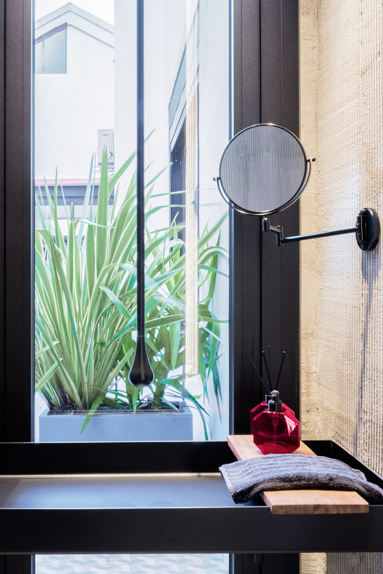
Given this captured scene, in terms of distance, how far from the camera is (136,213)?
6.09ft

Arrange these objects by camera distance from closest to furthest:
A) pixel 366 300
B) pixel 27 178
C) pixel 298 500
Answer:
1. pixel 298 500
2. pixel 366 300
3. pixel 27 178

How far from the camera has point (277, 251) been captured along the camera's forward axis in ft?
6.34

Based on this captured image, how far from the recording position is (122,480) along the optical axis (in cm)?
166

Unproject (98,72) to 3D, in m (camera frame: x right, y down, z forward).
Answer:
(-0.24, -0.55, 1.93)

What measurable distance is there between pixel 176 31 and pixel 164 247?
1.83 ft

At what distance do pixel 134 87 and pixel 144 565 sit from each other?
4.04 ft

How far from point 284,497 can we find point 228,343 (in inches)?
27.7

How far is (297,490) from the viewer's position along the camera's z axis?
52.5 inches

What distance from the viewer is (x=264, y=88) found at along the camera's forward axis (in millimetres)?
1931

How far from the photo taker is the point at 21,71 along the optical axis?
1.87 meters

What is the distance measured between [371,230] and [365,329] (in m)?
0.20

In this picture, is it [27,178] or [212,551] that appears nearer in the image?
[212,551]

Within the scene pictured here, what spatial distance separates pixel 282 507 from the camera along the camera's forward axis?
50.0 inches

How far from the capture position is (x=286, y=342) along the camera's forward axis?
1.94 meters

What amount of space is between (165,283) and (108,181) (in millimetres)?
301

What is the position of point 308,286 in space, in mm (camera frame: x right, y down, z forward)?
(292, -2, 1947)

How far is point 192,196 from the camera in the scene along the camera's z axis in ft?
6.38

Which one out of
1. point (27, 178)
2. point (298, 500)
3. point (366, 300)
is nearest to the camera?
point (298, 500)

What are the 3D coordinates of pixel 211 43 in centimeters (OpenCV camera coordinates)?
(5, -63, 197)

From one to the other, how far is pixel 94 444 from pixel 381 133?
920 millimetres

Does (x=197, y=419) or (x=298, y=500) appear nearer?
(x=298, y=500)

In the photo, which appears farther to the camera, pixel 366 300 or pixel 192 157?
pixel 192 157
